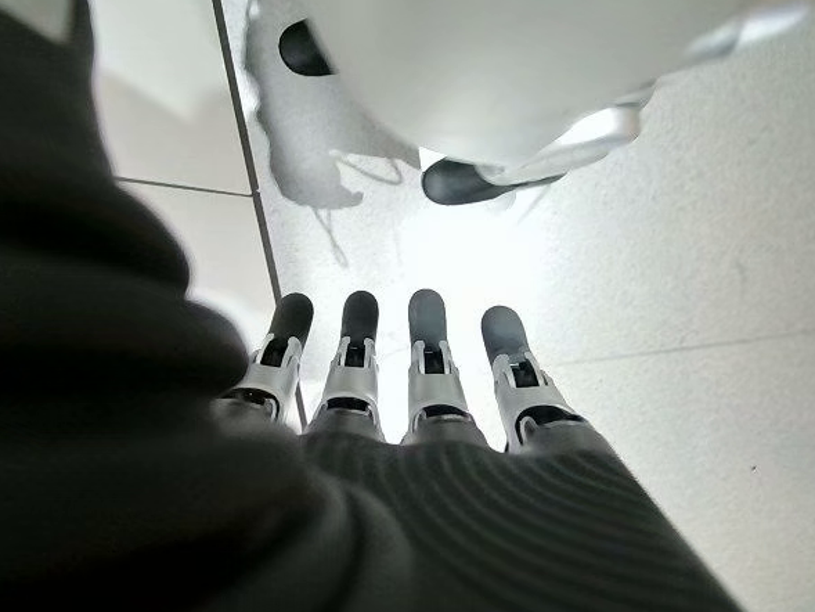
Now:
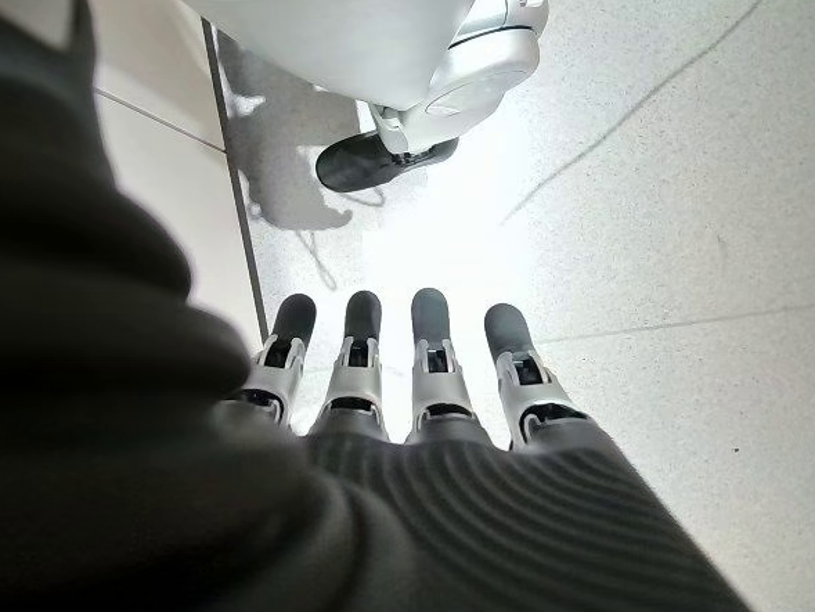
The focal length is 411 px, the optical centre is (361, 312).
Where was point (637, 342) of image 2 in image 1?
[654, 365]
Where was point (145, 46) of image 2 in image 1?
[185, 122]
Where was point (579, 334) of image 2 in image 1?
[595, 357]
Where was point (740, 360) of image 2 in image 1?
[759, 382]
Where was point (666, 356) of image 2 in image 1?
[683, 378]
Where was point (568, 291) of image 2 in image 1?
[584, 316]
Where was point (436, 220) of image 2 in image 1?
[454, 250]
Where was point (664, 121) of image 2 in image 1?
[682, 149]
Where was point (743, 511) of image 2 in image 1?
[759, 527]
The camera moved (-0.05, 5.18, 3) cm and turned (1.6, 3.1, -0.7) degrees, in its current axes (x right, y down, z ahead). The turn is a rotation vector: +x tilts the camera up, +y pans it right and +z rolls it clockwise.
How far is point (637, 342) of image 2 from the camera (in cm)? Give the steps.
Match in image 1: (654, 365)
Lens distortion: small
Without the rotation = (654, 365) rotated by (-1.6, -3.1, 0.7) degrees = (622, 378)
Disparity in y = 378 - 342 = 36 px
Pixels from centre = 378 - 312 = 66 px
Depth = (focal length * move down - pixels from centre * move ahead) / disparity = (411 * 5.18 - 66 * 3) / 36 = (2128.98 - 198) / 36 = 1930.98 / 36 = 53.6 cm
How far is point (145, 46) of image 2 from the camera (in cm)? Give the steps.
Match in image 1: (185, 122)
Lens distortion: small
Without the rotation = (185, 122) rotated by (-1.6, -3.1, 0.7) degrees = (163, 129)
Disparity in y = 129 - 46 = 83 px
Pixels from centre = 129 - 312 = -183 px
Depth = (focal length * move down - pixels from centre * move ahead) / disparity = (411 * 5.18 - (-183) * 3) / 83 = (2128.98 - (-549)) / 83 = 2677.98 / 83 = 32.3 cm
